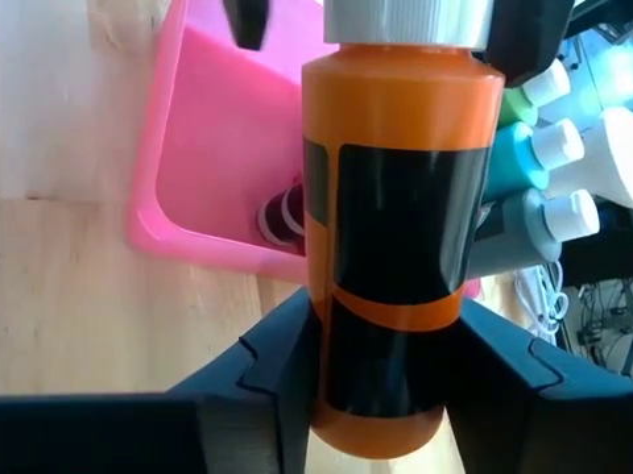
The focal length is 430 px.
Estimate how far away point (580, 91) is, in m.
3.776
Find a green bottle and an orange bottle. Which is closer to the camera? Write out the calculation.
Green bottle: pixel (545, 87), depth: about 28.5 cm
Orange bottle: pixel (401, 96), depth: about 6.0 cm
Comparison: 6.0 < 28.5
Closer to the camera: orange bottle
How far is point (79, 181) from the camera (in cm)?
22.4
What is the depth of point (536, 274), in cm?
49.8
